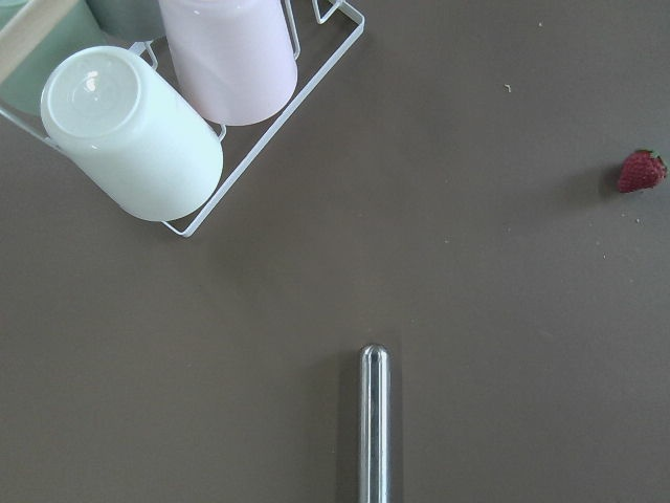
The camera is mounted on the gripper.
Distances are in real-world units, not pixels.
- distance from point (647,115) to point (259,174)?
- 322 millimetres
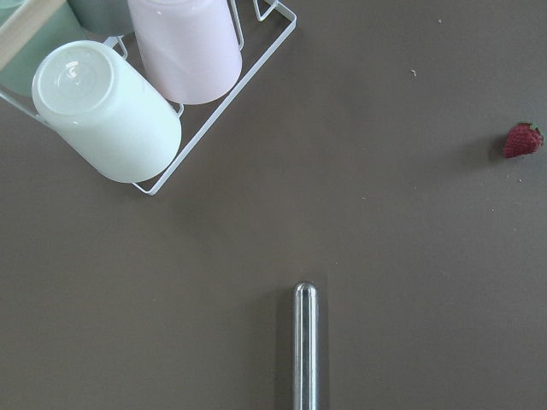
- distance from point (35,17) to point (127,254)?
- 216 millimetres
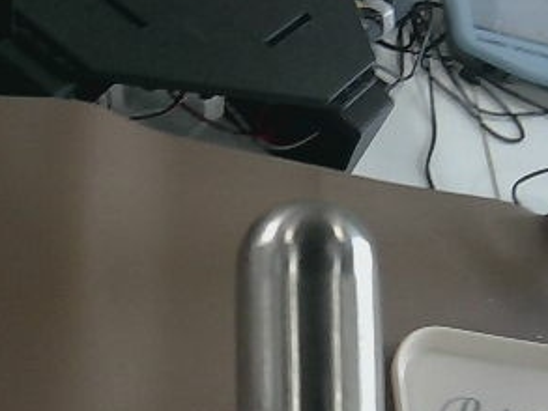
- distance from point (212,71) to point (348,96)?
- 98 millimetres
